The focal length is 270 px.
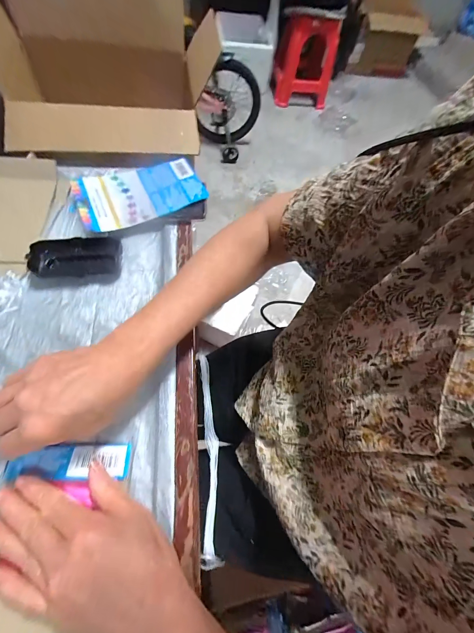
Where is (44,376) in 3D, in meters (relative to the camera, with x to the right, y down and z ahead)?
(-0.161, 0.050, 0.228)

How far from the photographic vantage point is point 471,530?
0.531 feet

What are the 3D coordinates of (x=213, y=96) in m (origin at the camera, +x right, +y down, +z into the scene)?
(-0.132, -1.230, 1.523)

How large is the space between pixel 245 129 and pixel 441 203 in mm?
1998

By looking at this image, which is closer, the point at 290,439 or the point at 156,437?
the point at 156,437

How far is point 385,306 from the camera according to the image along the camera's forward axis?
23.5 cm

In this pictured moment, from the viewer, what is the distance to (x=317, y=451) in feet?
1.05

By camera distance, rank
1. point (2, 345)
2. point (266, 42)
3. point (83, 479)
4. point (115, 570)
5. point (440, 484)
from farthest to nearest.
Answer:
point (266, 42) > point (2, 345) > point (83, 479) > point (115, 570) > point (440, 484)

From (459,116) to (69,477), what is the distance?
1.378 ft

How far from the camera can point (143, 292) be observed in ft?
1.19

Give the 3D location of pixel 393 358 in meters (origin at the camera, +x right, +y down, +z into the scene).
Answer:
(0.125, 0.034, 0.217)

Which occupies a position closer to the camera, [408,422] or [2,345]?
[408,422]

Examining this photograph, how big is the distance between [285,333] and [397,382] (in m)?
0.19

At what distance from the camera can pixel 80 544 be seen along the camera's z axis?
0.20 meters

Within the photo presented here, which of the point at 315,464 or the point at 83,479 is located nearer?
the point at 83,479

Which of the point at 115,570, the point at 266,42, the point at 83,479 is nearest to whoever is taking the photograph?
the point at 115,570

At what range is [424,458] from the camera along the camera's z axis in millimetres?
188

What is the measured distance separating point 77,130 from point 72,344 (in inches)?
31.56

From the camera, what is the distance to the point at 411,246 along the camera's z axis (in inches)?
8.94

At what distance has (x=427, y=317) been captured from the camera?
204 millimetres

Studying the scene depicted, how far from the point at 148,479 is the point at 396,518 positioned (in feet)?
0.71

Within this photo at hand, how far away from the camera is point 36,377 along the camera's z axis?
22.7 centimetres

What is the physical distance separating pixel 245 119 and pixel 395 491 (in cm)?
205.5
